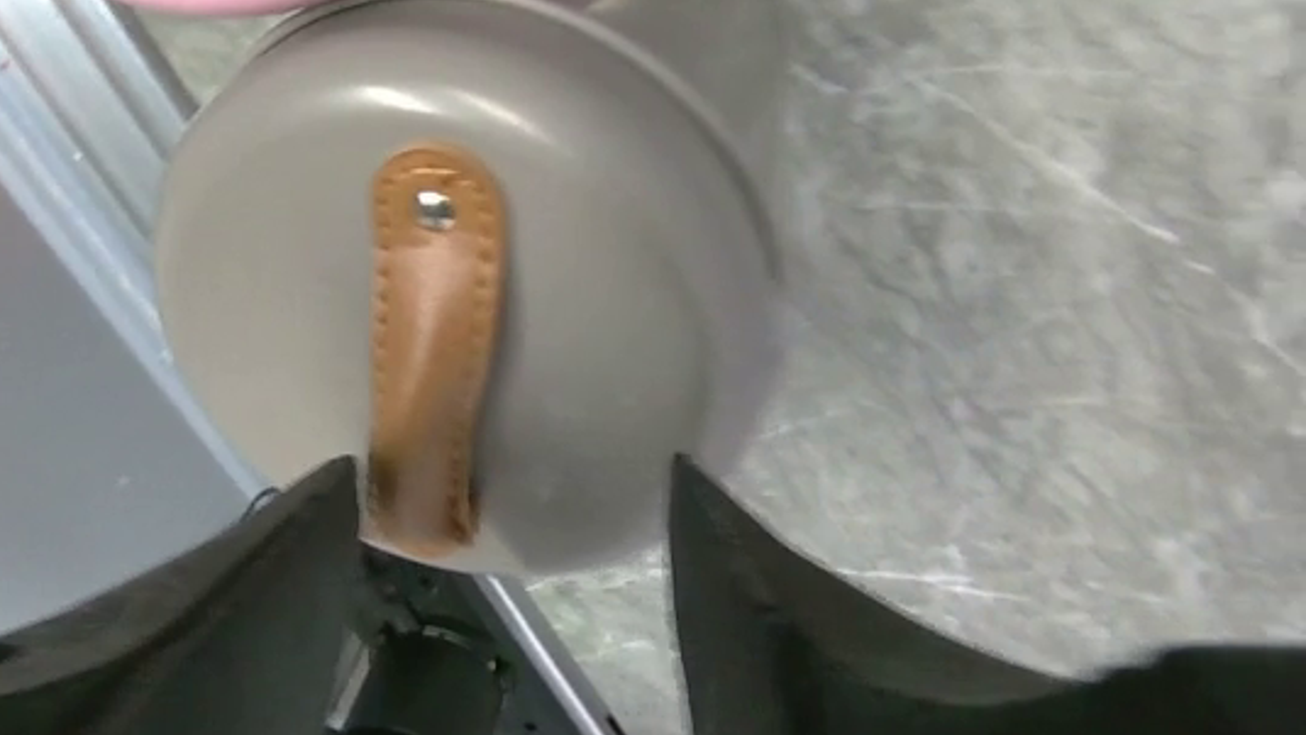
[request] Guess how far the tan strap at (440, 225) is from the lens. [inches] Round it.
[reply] 5
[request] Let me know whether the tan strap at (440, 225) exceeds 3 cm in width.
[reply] No
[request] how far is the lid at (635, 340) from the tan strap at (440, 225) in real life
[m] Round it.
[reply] 0.03
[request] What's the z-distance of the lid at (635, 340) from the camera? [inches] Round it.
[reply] 6
